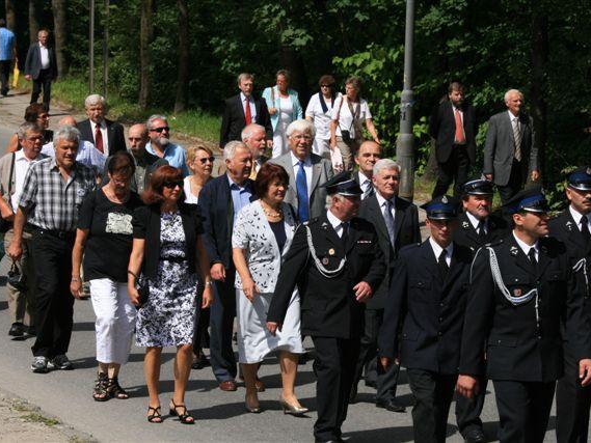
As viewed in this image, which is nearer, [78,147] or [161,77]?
[78,147]

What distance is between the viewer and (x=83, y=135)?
15160 mm

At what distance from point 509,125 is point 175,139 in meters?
14.3

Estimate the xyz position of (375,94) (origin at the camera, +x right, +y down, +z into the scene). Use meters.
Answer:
(1.63, -2.59, 28.83)

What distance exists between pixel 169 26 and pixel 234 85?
94.8 inches

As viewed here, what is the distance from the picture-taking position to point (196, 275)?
10.8 m

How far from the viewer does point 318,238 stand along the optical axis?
1010 cm

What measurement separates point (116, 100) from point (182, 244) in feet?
98.4

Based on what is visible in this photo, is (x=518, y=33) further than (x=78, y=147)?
Yes

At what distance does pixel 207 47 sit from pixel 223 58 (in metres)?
2.46

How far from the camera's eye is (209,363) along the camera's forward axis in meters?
13.0

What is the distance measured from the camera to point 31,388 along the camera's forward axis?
38.4 ft

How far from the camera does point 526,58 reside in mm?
24632

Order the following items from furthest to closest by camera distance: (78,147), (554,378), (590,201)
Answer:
(78,147)
(590,201)
(554,378)

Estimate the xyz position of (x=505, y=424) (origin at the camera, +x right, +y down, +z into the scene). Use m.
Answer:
(1.24, 1.20, 8.35)

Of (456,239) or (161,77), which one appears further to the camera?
(161,77)

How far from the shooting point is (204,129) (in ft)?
106

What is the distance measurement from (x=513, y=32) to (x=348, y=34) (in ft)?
18.8

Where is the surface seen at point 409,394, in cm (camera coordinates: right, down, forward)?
(96, 145, 1185)

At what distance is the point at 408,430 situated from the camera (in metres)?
10.6

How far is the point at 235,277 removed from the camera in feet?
39.3

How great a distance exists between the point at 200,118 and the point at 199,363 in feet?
72.6

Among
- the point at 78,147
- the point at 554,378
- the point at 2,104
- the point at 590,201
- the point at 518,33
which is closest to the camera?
the point at 554,378
